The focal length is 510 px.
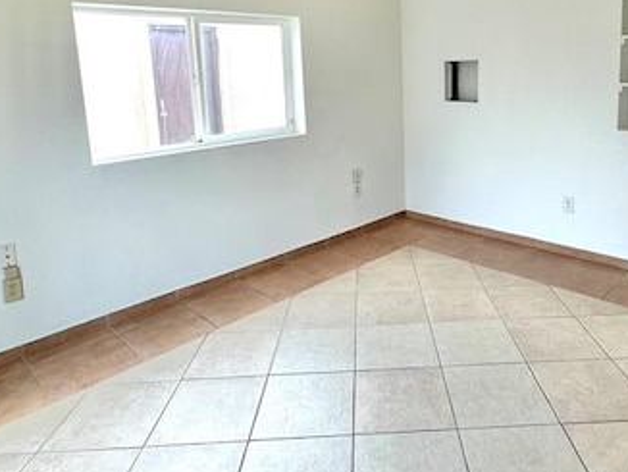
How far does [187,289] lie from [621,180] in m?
2.90

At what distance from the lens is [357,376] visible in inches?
96.5

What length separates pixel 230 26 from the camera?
326 centimetres

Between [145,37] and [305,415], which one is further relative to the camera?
[145,37]

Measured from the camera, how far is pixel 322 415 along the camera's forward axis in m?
2.22

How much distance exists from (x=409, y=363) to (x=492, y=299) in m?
0.84

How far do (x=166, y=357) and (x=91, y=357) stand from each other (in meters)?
0.39

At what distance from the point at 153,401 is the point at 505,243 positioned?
2.71m

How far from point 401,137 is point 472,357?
7.90 feet

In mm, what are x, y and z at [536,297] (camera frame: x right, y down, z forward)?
(1352, 357, 3005)

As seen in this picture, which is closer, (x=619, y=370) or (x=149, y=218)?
(x=619, y=370)

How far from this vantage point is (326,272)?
3643 mm

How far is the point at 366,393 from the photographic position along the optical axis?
7.61 ft

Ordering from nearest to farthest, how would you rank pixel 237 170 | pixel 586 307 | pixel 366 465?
pixel 366 465
pixel 586 307
pixel 237 170

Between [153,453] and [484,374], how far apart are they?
4.54 ft

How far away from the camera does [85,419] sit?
7.82 ft

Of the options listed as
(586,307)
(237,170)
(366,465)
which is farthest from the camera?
(237,170)

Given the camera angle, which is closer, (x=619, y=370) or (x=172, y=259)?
(x=619, y=370)

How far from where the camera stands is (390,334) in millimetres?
2772

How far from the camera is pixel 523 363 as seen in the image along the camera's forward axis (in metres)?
2.40

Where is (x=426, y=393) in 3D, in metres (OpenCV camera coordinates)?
(0.50, 0.65, 2.27)

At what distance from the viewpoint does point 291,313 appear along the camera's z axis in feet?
10.2

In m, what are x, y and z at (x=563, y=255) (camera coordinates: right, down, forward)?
(1.84, 0.13, 3.58)
